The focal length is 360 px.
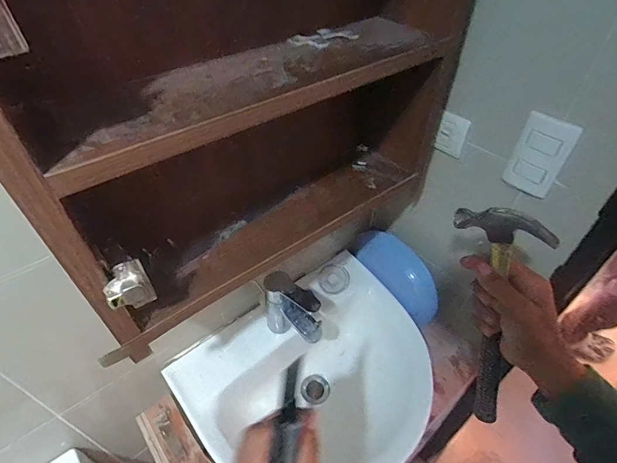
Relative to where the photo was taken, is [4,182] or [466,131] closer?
[4,182]

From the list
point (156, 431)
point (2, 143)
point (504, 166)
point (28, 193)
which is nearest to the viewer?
point (2, 143)

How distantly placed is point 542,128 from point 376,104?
0.806 feet

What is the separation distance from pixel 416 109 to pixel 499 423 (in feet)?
3.797

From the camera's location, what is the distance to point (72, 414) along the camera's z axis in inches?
29.61

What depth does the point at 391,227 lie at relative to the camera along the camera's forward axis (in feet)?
2.598

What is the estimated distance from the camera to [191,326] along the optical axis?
0.709 meters

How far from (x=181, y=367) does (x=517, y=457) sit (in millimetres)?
1139

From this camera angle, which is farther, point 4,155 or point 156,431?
point 156,431

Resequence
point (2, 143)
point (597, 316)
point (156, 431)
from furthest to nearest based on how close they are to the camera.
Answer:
point (597, 316) > point (156, 431) > point (2, 143)

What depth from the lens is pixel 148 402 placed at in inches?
32.99

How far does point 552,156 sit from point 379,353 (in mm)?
499

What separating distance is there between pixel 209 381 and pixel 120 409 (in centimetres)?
29.1

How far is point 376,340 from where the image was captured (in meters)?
0.795

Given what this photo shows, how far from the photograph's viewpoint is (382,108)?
60.5cm

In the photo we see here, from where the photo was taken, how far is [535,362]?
39.4 cm

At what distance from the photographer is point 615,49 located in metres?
0.358

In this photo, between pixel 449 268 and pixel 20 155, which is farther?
pixel 449 268

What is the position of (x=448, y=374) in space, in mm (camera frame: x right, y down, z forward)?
(288, 294, 743)

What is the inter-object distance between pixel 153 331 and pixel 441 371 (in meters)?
0.592

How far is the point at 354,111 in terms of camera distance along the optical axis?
643mm

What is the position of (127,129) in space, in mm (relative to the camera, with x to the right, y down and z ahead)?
(-148, -83, 296)

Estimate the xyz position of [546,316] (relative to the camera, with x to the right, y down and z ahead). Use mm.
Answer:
(253, 91, 385)
